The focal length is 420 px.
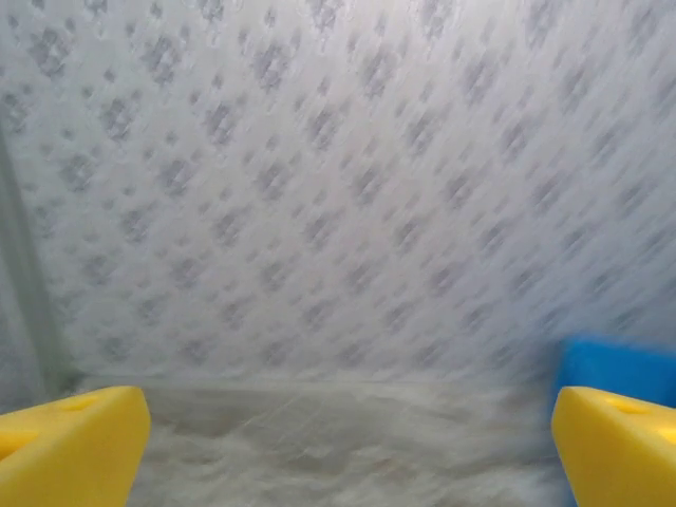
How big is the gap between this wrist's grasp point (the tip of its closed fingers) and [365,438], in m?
0.478

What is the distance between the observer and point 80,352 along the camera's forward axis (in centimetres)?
59.9

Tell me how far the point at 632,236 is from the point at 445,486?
0.412m

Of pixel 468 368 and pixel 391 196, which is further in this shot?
pixel 468 368

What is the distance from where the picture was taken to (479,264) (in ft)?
1.861

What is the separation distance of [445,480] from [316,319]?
10.14 inches

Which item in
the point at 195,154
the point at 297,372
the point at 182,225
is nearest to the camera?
the point at 195,154

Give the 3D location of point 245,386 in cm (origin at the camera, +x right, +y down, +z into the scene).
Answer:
(-14.1, 19.1, 59.8)

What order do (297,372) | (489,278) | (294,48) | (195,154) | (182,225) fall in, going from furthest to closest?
1. (297,372)
2. (489,278)
3. (182,225)
4. (195,154)
5. (294,48)

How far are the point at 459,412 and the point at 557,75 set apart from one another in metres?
0.444

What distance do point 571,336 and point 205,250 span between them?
0.552 meters

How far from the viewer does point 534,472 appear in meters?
0.492

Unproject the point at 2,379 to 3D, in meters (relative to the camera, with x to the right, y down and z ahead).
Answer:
(-0.428, 0.158, 0.515)

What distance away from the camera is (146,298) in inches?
22.23

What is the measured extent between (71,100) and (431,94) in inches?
15.83

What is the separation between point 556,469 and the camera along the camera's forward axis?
49.8 centimetres

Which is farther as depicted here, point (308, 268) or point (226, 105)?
point (308, 268)

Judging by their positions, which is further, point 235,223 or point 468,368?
point 468,368

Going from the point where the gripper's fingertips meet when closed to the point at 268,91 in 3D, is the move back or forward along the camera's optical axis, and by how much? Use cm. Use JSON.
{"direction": "forward", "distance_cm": 36.7}

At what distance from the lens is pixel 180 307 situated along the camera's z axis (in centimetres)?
57.4

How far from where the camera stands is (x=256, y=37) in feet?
1.429

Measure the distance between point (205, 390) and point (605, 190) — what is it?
0.603 m

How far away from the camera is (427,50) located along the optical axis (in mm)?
449

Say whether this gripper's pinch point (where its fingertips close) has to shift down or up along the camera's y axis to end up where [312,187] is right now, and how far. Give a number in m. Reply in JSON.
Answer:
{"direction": "up", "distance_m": 0.117}

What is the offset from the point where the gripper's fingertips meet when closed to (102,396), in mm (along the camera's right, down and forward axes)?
(-50, -6, -10)

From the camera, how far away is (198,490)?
1.476 feet

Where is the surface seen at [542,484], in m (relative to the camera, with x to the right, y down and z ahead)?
(0.233, 0.269, 0.479)
